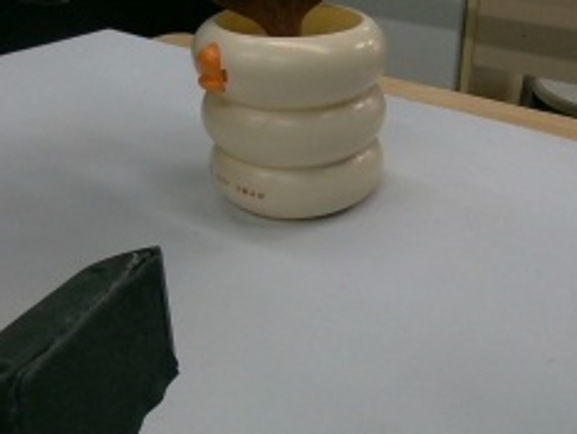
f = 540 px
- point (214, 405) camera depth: 20.5 cm
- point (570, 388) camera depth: 19.3 cm
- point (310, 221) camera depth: 30.5 cm
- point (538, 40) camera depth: 131.9 cm
